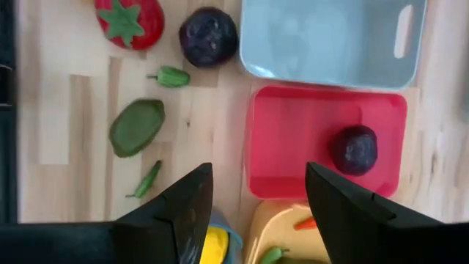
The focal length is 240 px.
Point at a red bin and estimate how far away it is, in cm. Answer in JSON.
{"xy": [293, 125], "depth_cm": 32.7}
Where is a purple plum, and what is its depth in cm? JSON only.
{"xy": [354, 149], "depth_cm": 28.8}
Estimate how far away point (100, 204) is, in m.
0.304
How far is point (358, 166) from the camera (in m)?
0.288
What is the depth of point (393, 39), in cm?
28.4
